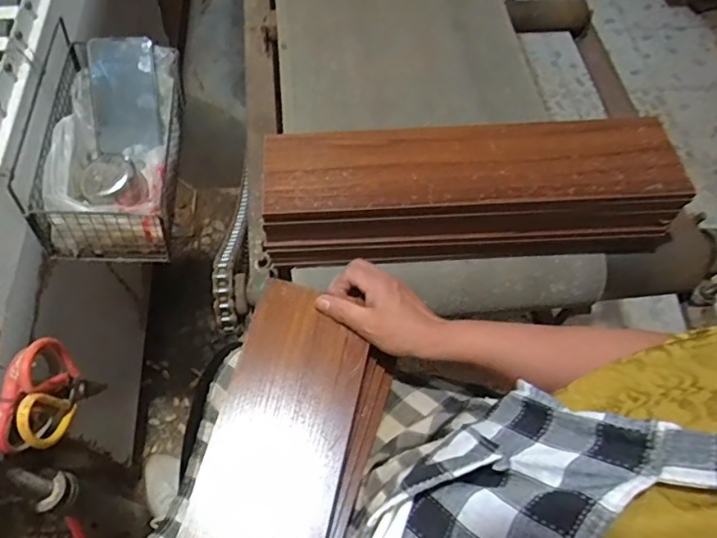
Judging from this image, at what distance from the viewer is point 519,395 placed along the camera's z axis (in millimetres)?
339

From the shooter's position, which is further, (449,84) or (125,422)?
(125,422)

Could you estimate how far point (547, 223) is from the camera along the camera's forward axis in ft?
2.098

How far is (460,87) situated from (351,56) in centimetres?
17.9

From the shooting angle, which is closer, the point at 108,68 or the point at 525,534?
the point at 525,534

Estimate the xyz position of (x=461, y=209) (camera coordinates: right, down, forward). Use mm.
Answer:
(114, -66, 604)

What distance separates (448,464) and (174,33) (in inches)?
72.14

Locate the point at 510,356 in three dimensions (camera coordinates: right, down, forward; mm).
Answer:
(136, 78, 489)

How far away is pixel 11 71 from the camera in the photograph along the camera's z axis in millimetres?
535

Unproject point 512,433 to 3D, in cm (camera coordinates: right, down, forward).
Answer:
(8.9, 9.5, 31.6)

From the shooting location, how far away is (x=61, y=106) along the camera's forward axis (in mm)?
616

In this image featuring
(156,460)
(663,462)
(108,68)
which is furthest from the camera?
(156,460)

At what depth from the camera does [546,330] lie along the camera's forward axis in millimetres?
492

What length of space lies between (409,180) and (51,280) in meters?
0.574

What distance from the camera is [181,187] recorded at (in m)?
1.556

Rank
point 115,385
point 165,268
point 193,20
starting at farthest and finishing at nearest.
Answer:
1. point 193,20
2. point 165,268
3. point 115,385

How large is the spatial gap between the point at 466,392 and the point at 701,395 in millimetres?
340

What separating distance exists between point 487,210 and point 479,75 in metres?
0.361

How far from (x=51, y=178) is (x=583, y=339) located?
21.77 inches

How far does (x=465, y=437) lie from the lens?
0.345 metres

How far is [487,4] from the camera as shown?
0.965 metres

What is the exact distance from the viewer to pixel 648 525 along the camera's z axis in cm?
24.3

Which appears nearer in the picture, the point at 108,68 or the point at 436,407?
the point at 436,407
